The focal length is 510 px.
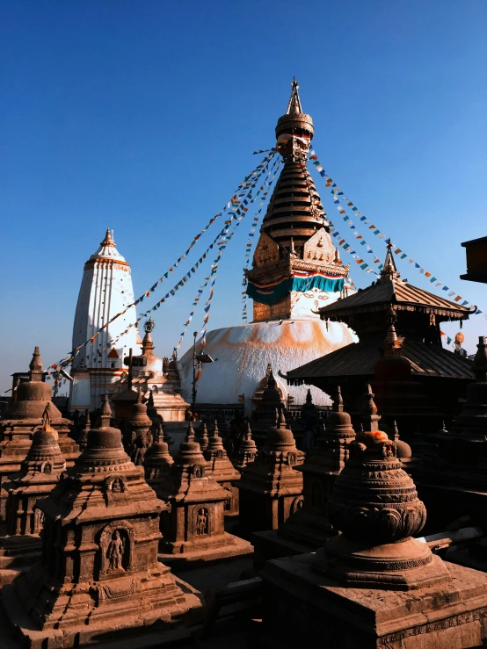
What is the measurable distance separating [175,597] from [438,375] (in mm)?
9418

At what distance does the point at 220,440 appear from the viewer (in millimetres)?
10352

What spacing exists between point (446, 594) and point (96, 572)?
319cm

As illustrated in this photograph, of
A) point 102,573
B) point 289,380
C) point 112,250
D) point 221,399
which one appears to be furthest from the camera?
point 112,250

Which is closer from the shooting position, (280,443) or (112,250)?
(280,443)

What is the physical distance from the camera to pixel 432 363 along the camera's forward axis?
13266 mm

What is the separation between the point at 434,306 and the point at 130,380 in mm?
10603

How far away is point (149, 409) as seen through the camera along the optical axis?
18.9 meters

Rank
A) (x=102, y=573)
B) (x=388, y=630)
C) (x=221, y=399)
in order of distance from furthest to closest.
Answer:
1. (x=221, y=399)
2. (x=102, y=573)
3. (x=388, y=630)

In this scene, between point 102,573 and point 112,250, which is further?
point 112,250

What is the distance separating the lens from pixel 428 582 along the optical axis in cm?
292

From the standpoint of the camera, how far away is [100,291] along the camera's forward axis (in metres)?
33.6

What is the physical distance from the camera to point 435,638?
9.18ft

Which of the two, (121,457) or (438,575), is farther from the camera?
(121,457)

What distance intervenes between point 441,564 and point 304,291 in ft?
86.8

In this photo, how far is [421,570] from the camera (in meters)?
3.00

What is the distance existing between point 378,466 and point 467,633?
1010 mm

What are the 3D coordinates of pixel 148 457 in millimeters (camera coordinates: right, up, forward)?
(-1785, -2484, 9570)

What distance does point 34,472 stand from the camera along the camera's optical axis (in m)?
6.86

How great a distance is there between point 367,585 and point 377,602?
169 millimetres

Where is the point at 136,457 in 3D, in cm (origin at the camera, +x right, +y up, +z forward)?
(-247, -309, 1183)

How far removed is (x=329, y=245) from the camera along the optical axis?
3050 centimetres

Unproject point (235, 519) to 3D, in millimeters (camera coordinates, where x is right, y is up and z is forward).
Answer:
(-154, -3607, 9453)
